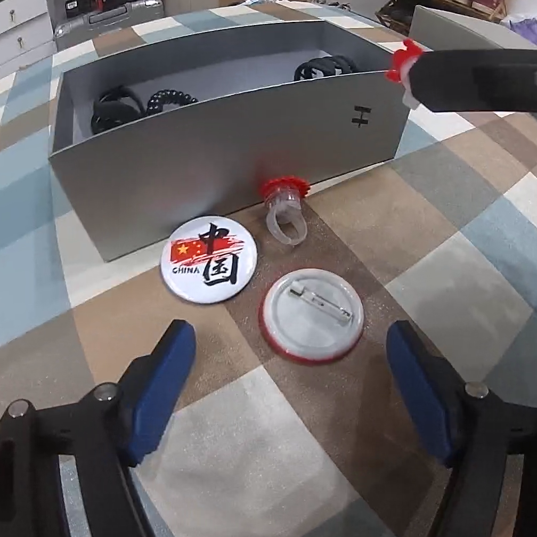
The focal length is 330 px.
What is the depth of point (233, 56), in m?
0.188
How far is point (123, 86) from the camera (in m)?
0.149
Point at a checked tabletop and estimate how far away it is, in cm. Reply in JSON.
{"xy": [530, 221], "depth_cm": 18.0}
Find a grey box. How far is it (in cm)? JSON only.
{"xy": [237, 157], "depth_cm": 13.6}
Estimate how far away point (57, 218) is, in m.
0.151
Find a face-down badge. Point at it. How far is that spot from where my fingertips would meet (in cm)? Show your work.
Where the fingertips would meet: pixel (290, 329), depth ≈ 13.1 cm
Face-down badge: pixel (311, 314), depth ≈ 12.8 cm
Ahead = object depth − fingertip depth = 12.8 − 13.1 = -0.3 cm
Right of the fingertips ≈ 0.9 cm
Down from the fingertips ≈ -0.7 cm
Total distance = √(ahead² + right² + down²) = √((-0.3)² + 0.9² + (-0.7)²) = 1.2 cm
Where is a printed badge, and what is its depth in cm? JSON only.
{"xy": [209, 261], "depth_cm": 13.6}
